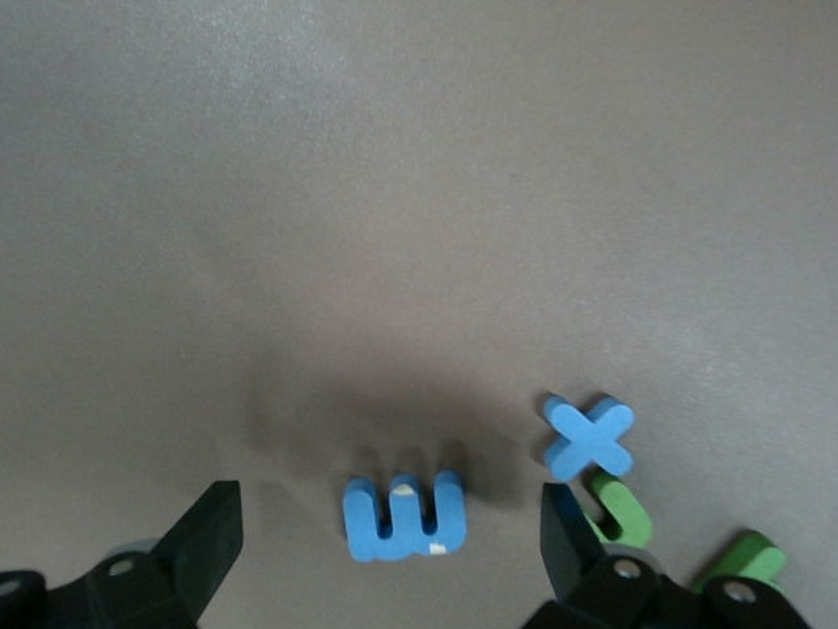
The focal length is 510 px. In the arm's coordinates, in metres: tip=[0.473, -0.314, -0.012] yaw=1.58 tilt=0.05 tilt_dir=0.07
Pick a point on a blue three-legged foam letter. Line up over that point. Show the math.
Blue three-legged foam letter: at (403, 519)
Spot straight below the gripper: (391, 512)
Error right in the picture ≈ 0.005 m
Error up in the picture ≈ 0.003 m
Picture right, in the arm's axes = (cos(yaw), sin(yaw)) = (cos(1.58), sin(1.58)) = (-0.009, 1.000)
Picture up, in the arm's axes = (-sin(yaw), cos(yaw)) = (-1.000, -0.009)
Move = error right × picture right + error up × picture up = 0.005 × (-0.009, 1.000) + 0.003 × (-1.000, -0.009) = (-0.003, 0.005) m
New position = tip + move = (0.473, -0.314) + (-0.003, 0.005) = (0.470, -0.309) m
Length of the move = √((-0.003)² + 0.005²) = 0.006 m
Lined up already (within 0.02 m)? 0.006 < 0.02, so yes
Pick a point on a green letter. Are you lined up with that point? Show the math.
Green letter: at (618, 514)
Spot straight below the gripper: (391, 512)
Error right in the picture ≈ 0.070 m
Error up in the picture ≈ 0.004 m
Picture right, in the arm's axes = (cos(yaw), sin(yaw)) = (cos(1.58), sin(1.58)) = (-0.009, 1.000)
Picture up, in the arm's axes = (-sin(yaw), cos(yaw)) = (-1.000, -0.009)
Move = error right × picture right + error up × picture up = 0.070 × (-0.009, 1.000) + 0.004 × (-1.000, -0.009) = (-0.005, 0.070) m
New position = tip + move = (0.473, -0.314) + (-0.005, 0.070) = (0.468, -0.244) m
Length of the move = √((-0.005)² + 0.070²) = 0.070 m
Lined up (within 0.02 m)? 0.070 ≥ 0.02, so no
